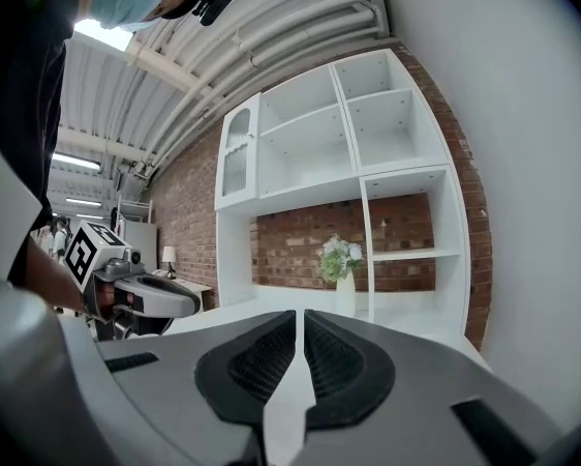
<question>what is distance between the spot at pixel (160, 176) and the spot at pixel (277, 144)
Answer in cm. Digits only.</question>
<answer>306.0</answer>
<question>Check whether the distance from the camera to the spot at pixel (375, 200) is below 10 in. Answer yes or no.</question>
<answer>no</answer>
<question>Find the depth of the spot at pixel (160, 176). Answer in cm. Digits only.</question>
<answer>245.7</answer>
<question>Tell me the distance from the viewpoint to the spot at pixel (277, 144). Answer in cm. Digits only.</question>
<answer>75.6</answer>
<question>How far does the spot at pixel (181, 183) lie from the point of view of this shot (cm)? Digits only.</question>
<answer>182.0</answer>
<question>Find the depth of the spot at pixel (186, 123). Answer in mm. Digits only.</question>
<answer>1461</answer>
